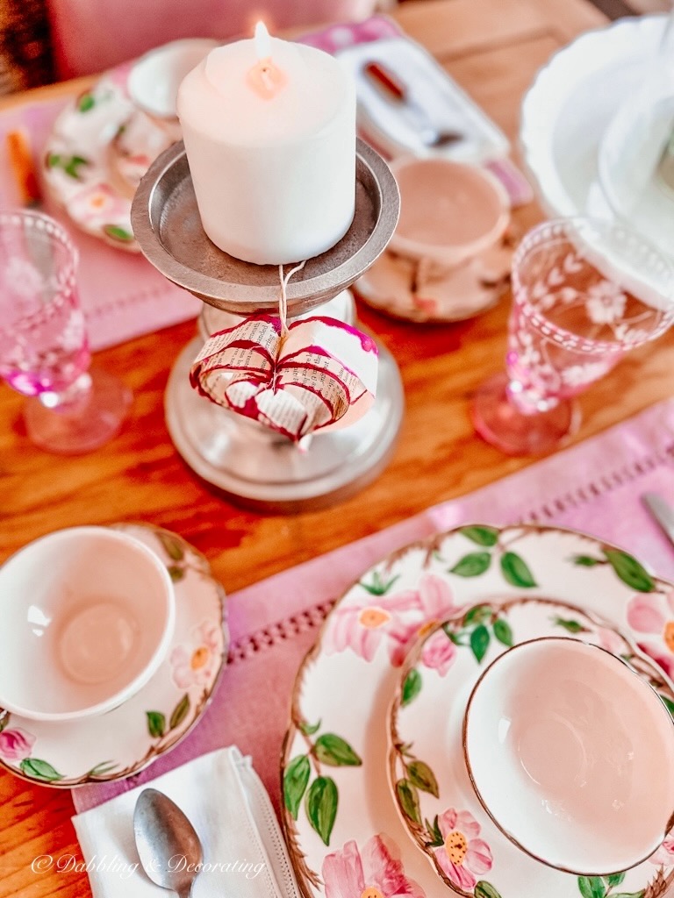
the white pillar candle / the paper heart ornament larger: The white pillar candle.
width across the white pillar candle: 7.2 cm.
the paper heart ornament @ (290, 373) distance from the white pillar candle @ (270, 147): 9.6 cm.
